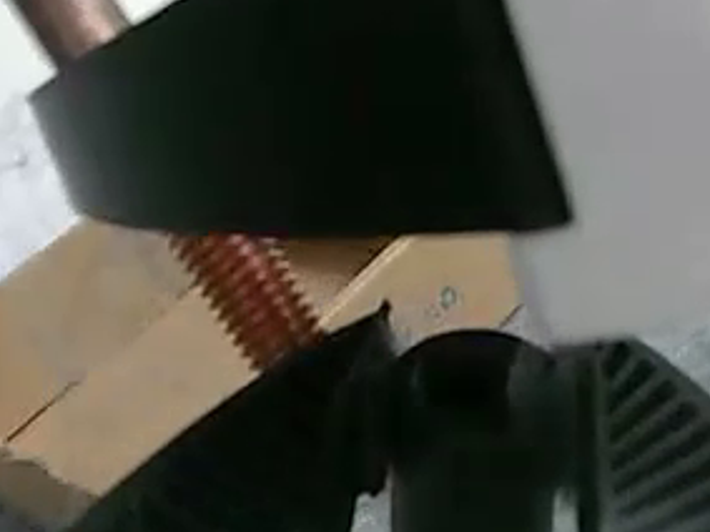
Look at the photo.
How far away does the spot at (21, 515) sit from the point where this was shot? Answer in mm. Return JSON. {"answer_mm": 376}
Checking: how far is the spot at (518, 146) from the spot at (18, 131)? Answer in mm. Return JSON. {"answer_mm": 466}
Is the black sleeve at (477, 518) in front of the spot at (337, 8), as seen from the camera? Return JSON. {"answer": false}
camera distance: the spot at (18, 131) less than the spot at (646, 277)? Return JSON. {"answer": false}
